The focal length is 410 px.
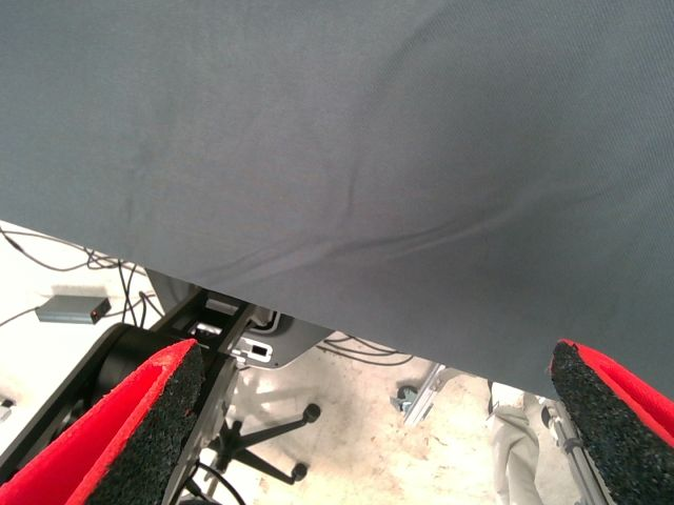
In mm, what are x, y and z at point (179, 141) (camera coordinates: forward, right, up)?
(208, -82, 61)

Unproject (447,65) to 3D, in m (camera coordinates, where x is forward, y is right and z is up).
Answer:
(0.177, 0.047, 0.085)

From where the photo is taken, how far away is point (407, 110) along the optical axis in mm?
189

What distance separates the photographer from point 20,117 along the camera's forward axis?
0.21 m

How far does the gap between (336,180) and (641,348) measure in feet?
0.67

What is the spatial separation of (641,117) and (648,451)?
168 millimetres

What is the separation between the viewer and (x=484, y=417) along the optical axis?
5.052ft

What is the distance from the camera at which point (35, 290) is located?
1.47 m

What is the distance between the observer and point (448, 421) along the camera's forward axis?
62.25 inches

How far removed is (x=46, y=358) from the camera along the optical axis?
1597mm

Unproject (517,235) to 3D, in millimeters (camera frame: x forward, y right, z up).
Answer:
(212, 94, 13)

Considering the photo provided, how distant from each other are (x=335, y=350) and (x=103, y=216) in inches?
51.12

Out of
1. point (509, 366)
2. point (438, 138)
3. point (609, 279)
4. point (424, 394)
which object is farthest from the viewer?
point (424, 394)

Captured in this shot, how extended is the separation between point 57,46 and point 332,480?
2.02 m

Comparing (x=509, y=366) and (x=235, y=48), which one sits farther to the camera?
(x=509, y=366)

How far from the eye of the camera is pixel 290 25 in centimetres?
17.7

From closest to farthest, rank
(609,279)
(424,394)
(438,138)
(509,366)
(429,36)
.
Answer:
(429,36), (438,138), (609,279), (509,366), (424,394)

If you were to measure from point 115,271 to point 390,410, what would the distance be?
3.735 ft

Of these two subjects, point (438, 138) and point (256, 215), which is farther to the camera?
point (256, 215)

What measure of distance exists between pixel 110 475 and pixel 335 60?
17.5cm

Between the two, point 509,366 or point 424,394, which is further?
point 424,394

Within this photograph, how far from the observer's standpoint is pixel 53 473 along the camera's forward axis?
62 mm

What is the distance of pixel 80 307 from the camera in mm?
1422
